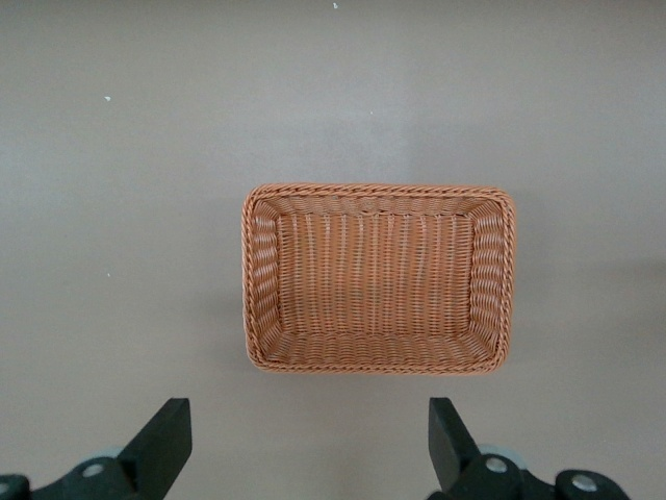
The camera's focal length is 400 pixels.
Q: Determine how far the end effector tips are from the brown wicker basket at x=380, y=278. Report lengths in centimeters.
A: 41 cm away.
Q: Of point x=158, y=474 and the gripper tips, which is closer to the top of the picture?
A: The gripper tips are nearer the top of the picture than point x=158, y=474.
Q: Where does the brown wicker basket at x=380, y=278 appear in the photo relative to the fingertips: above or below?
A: In the photo, the brown wicker basket at x=380, y=278 is above the fingertips.
